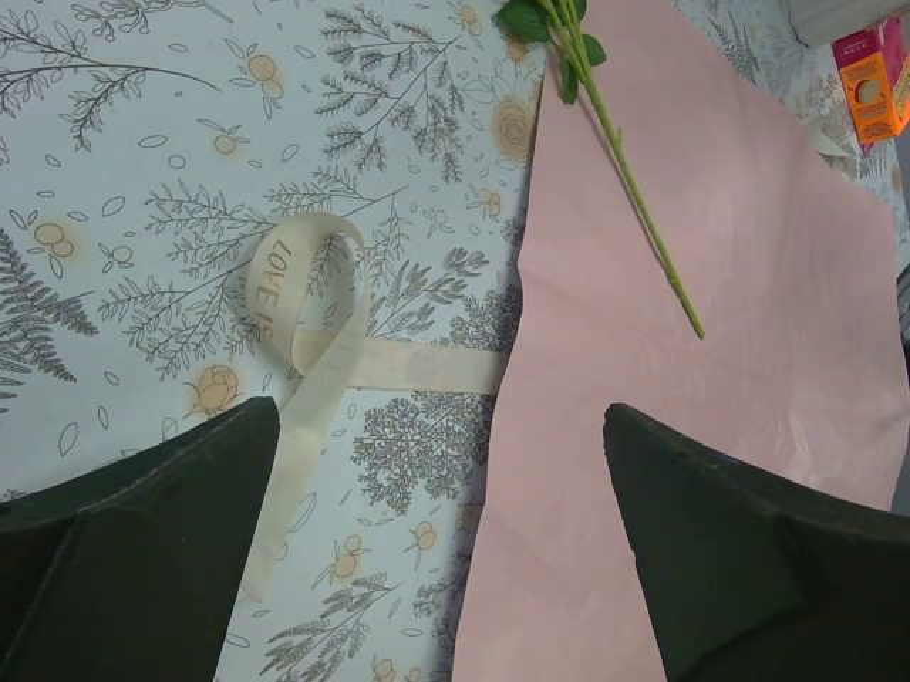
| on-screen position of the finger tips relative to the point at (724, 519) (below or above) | above |
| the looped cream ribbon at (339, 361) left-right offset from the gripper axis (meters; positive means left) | +0.047 |
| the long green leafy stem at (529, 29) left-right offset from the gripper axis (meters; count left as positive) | -0.053 |
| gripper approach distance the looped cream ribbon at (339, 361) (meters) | 0.077 |
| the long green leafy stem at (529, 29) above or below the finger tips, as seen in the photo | above |
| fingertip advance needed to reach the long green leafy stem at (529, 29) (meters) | 0.289 |
